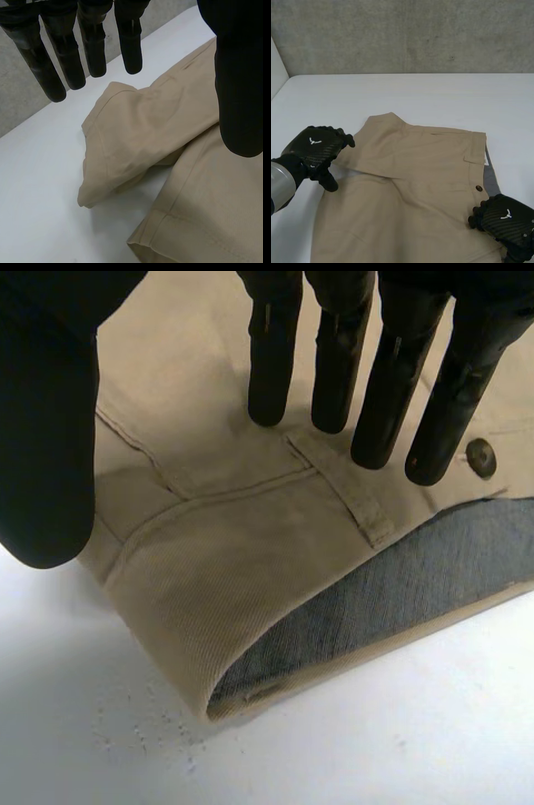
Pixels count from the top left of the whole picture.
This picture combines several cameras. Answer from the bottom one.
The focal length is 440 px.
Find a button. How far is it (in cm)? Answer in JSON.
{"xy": [482, 456], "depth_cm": 19.2}
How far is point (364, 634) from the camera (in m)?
0.137
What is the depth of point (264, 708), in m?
0.121
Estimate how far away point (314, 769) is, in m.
0.117
